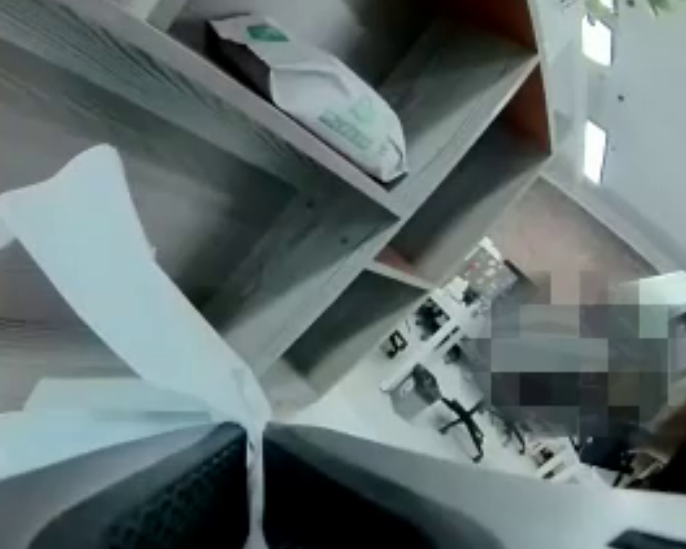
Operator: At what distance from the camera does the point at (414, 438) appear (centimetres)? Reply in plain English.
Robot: Relative to the camera, the point at (414, 438) sits at a depth of 256.5 cm.
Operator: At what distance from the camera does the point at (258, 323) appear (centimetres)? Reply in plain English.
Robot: Relative to the camera, the point at (258, 323) sits at a depth of 47.5 cm.
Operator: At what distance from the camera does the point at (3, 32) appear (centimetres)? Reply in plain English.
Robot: Relative to the camera, the point at (3, 32) sits at a depth of 16.5 cm.
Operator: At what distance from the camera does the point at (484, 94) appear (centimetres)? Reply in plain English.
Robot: Relative to the camera, the point at (484, 94) sits at a depth of 37.6 cm.
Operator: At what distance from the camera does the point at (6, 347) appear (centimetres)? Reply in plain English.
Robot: Relative to the camera, the point at (6, 347) sits at a depth of 30.8 cm.
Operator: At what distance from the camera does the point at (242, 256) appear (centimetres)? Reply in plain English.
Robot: Relative to the camera, the point at (242, 256) sits at a depth of 49.7 cm.
